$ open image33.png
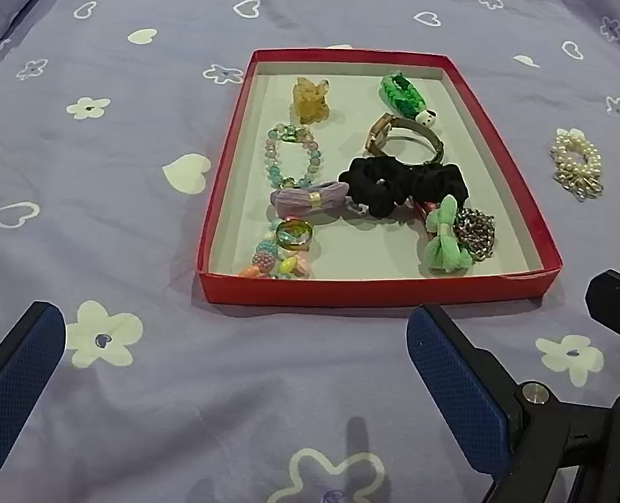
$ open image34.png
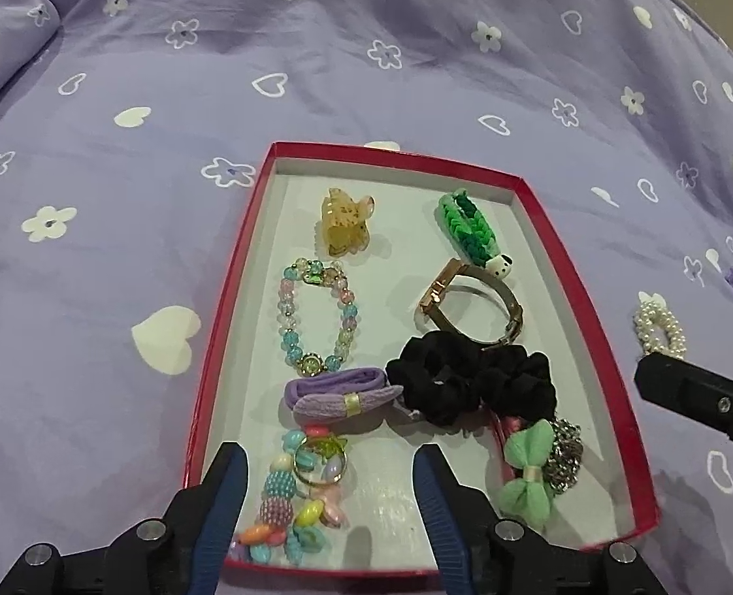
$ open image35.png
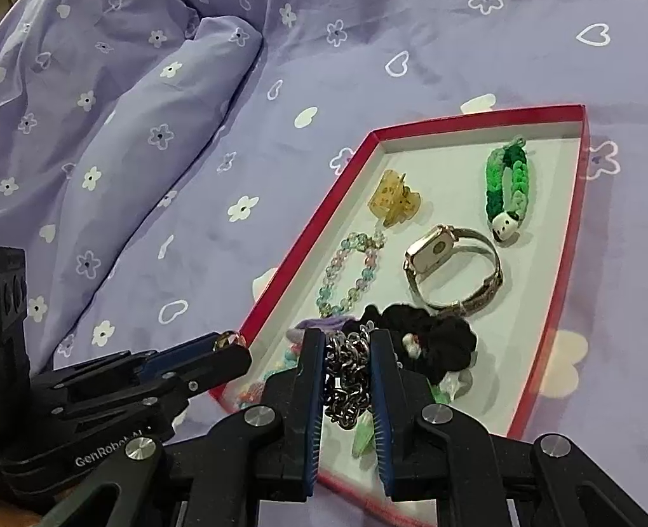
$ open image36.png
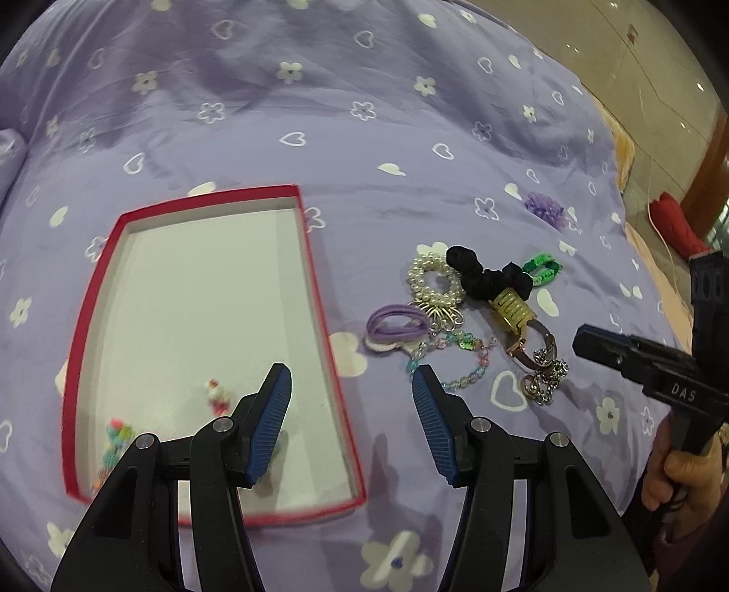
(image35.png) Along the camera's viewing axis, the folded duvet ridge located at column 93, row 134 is 67.0 cm out.
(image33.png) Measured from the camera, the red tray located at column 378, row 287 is 21.0 cm away.
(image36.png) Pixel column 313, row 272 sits 21.3 cm from the camera.
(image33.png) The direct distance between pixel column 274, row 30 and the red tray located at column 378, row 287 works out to 37.8 cm.
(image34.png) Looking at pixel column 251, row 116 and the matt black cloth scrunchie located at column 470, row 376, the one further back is pixel column 251, row 116.
